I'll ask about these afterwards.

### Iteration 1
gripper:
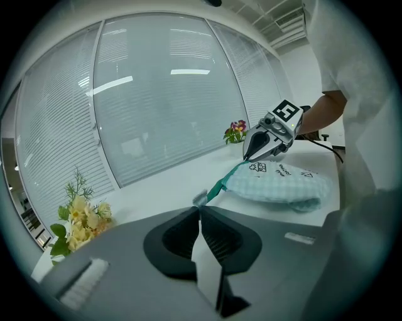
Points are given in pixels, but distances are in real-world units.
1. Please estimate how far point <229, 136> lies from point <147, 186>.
approx. 15.8 in

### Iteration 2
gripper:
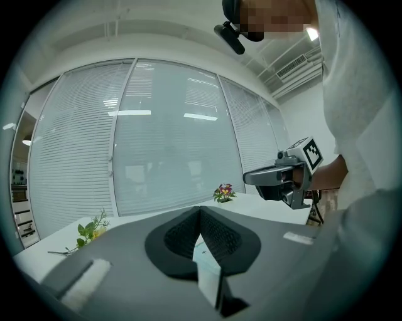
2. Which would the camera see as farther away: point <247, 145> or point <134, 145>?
point <247, 145>
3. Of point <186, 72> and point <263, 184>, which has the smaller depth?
point <263, 184>
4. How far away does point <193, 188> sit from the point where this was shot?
approx. 27.1 in
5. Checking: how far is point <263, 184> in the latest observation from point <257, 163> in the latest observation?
approx. 41.8 in
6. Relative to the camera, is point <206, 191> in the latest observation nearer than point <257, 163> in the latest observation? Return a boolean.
true
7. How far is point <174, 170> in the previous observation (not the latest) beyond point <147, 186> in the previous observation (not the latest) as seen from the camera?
approx. 4.7 in
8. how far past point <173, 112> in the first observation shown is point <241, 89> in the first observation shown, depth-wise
approx. 7.8 in
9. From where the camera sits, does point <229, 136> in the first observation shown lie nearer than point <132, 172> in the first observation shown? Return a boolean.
true
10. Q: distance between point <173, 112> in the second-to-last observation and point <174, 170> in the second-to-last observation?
approx. 13.3 in
